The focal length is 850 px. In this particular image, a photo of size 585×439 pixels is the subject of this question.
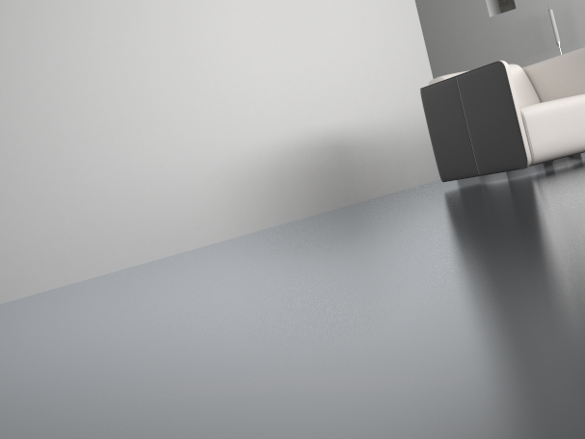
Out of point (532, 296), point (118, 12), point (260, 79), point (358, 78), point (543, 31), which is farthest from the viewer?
point (543, 31)

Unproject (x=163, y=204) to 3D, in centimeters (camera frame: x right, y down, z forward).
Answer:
(-75, -9, 506)

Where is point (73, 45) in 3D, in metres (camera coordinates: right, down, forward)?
(-1.21, -0.96, 4.74)

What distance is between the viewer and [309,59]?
623 centimetres

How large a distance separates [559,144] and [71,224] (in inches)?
105

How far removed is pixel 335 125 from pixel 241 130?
1.00 metres

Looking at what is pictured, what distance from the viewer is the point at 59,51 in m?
4.67

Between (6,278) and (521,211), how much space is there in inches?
105

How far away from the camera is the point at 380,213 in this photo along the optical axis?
4.41m

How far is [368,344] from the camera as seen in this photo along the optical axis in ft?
4.12

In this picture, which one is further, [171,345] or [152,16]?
[152,16]

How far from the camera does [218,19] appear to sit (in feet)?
18.3

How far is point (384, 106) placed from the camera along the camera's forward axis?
6.85m

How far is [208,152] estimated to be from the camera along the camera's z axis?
17.6ft

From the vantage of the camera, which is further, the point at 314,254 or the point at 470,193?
the point at 470,193

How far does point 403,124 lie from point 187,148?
7.82 ft

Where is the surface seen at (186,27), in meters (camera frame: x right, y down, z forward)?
(-0.68, -1.22, 5.37)

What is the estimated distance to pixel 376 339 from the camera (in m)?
1.28

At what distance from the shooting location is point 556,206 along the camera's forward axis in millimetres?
2583

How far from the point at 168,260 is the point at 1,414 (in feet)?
10.6

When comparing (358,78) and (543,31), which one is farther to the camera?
(543,31)

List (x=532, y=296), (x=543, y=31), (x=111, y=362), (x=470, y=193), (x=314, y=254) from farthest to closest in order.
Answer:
(x=543, y=31) → (x=470, y=193) → (x=314, y=254) → (x=111, y=362) → (x=532, y=296)

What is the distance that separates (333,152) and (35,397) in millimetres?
4897
